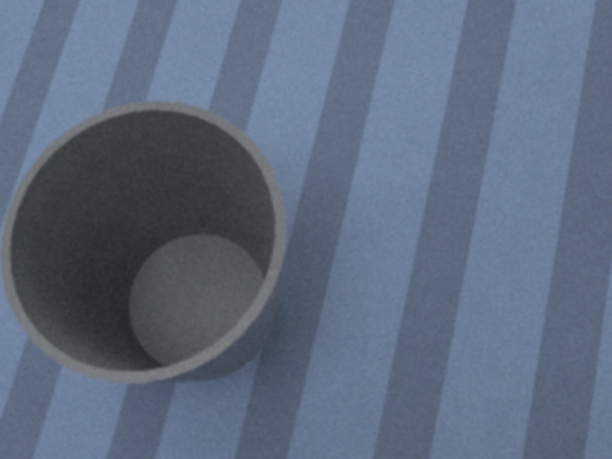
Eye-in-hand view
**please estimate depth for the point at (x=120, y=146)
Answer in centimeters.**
24.2 cm

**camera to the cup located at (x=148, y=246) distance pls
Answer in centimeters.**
29.2 cm

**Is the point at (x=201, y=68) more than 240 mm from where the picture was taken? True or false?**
True

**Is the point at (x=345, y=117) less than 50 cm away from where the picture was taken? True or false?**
True

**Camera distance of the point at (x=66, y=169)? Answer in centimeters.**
23.6 cm

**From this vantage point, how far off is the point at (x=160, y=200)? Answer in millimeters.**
274 mm

